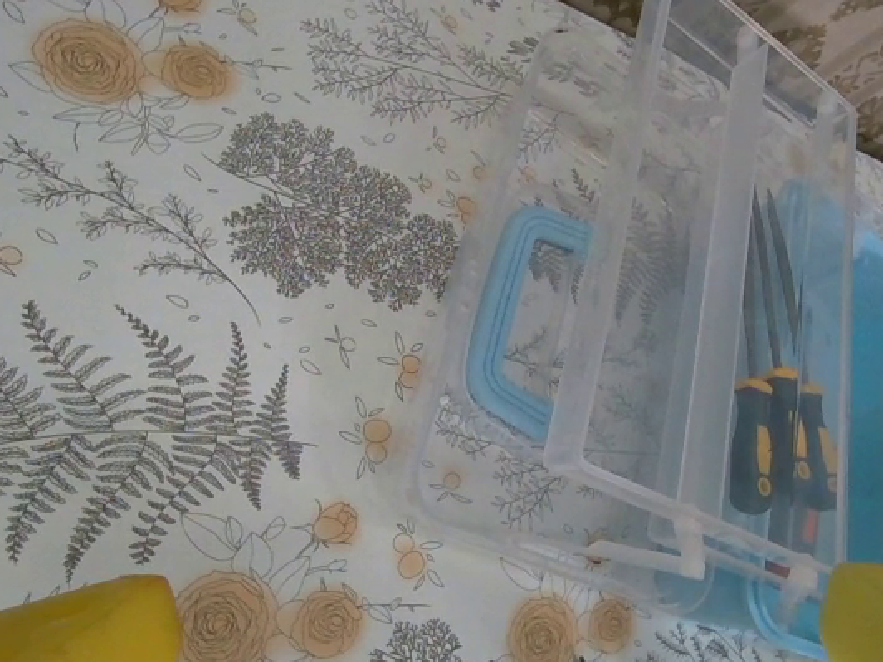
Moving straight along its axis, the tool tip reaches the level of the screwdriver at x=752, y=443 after 17.9 cm.
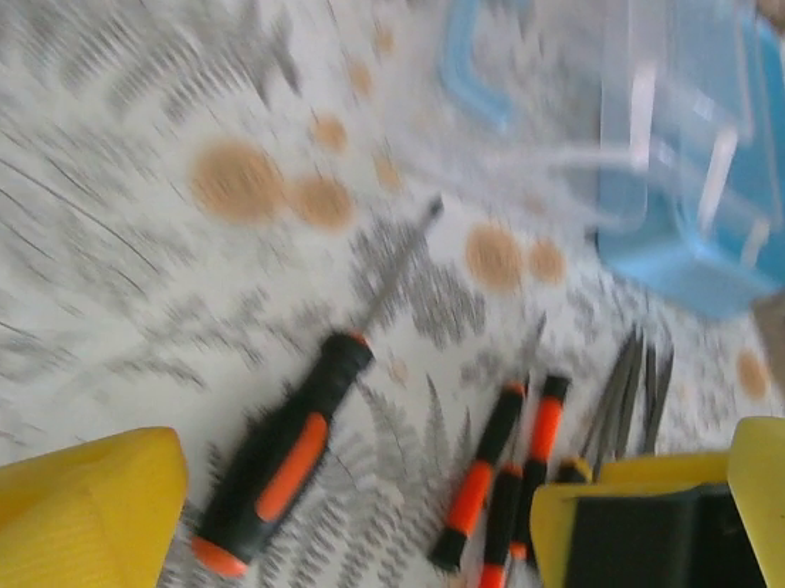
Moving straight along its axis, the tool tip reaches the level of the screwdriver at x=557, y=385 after 17.5 cm.
